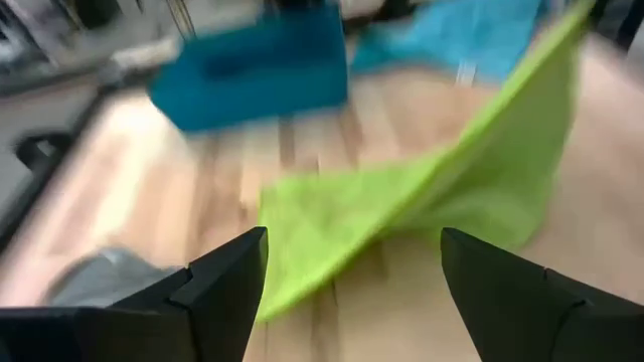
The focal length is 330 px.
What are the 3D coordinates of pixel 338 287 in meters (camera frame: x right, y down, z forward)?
(0.011, 0.081, 0.257)

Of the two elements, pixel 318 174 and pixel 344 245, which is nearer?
pixel 344 245

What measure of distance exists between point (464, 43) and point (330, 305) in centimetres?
41.2

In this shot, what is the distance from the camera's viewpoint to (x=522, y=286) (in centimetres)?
6.8

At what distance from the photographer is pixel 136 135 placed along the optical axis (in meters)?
0.468

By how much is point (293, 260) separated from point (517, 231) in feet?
0.588

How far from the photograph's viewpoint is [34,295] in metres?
0.311

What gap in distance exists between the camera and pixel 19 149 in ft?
1.484

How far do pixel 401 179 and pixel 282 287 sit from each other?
149 mm

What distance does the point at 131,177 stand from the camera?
40.3cm

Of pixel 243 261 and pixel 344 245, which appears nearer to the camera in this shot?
pixel 243 261

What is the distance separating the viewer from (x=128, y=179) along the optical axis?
402mm

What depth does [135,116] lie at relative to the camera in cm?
50.6

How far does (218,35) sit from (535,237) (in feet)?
1.597

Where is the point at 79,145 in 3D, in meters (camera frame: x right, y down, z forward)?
(-0.364, -0.058, 0.479)

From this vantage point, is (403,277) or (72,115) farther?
(72,115)

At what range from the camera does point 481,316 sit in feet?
0.270
